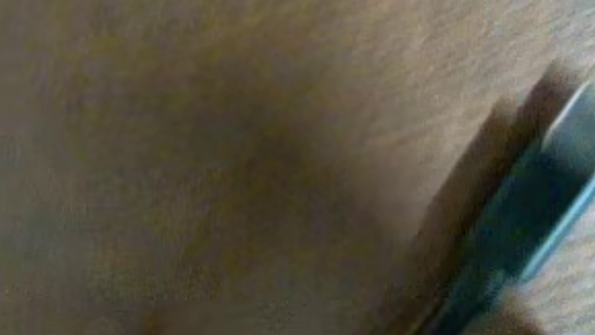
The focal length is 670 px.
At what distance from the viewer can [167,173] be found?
96mm

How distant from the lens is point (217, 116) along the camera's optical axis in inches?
3.63

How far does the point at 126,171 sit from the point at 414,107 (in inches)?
1.63

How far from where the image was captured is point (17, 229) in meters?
0.10

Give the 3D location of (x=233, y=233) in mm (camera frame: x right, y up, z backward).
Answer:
(-9, -9, -98)

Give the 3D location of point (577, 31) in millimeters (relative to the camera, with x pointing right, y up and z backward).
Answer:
(36, 17, -82)

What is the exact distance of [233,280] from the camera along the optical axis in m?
0.10

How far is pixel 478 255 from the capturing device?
90mm

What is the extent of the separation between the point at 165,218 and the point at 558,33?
6.0 centimetres

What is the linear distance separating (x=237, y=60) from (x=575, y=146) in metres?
0.05

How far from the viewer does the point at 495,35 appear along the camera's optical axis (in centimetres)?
8.4

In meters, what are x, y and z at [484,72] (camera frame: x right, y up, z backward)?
(0.025, 0.012, -0.086)

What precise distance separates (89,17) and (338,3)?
0.03 meters

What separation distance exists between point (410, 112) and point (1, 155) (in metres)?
0.06

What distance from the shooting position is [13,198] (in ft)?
0.33

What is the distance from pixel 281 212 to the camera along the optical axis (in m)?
0.10

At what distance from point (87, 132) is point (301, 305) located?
4.0 cm

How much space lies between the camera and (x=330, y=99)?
0.09 metres
